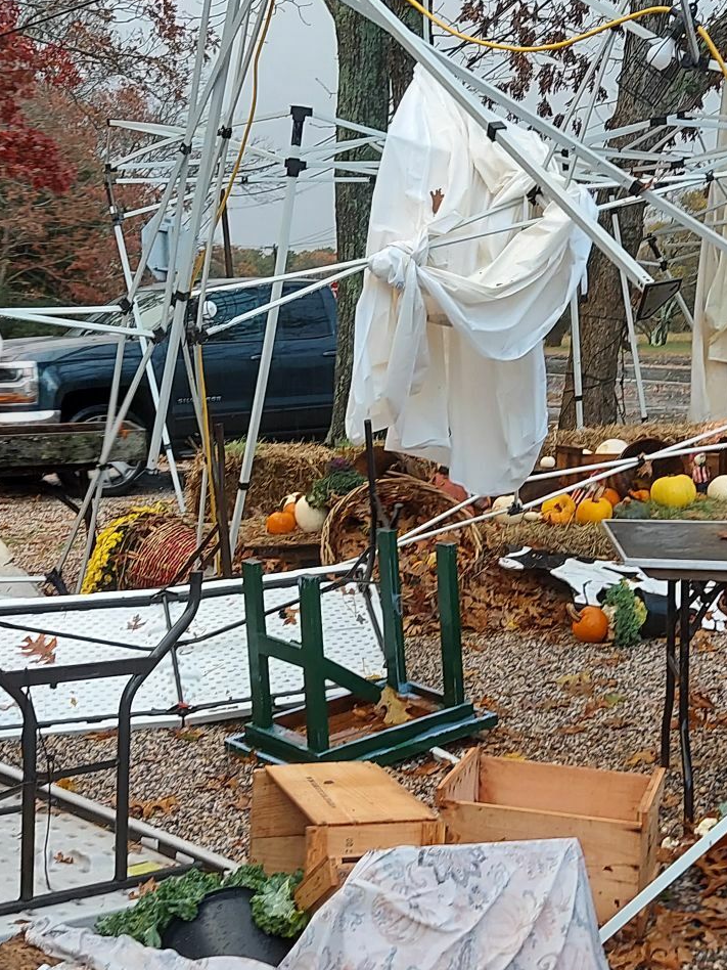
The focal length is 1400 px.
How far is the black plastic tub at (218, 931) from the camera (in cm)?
408.6
